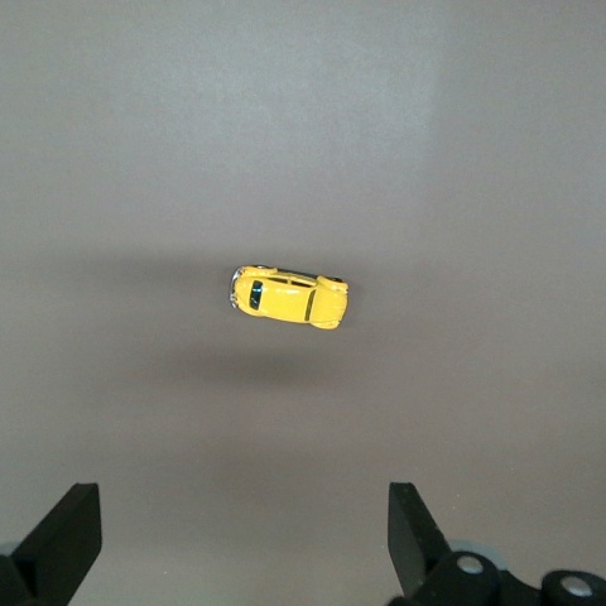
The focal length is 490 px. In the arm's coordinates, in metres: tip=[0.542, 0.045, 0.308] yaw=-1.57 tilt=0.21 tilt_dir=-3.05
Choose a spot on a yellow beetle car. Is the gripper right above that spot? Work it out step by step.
Yellow beetle car: at (288, 296)
Going straight down, the gripper lands at: (258, 282)
Error right in the image ≈ 0.026 m
Error up in the image ≈ -0.011 m
Image right, in the arm's axes = (cos(yaw), sin(yaw)) = (cos(-1.57), sin(-1.57)) = (0.001, -1.000)
Image up, in the arm's axes = (-sin(yaw), cos(yaw)) = (1.000, 0.001)
Move = error right × image right + error up × image up = 0.026 × (0.001, -1.000) + (-0.011) × (1.000, 0.001) = (-0.011, -0.026) m
Target = tip + move = (0.542, 0.045) + (-0.011, -0.026) = (0.531, 0.019) m
Distance to move = √((-0.011)² + (-0.026)²) = 0.028 m
Lined up (within 0.02 m)? 0.028 ≥ 0.02, so no
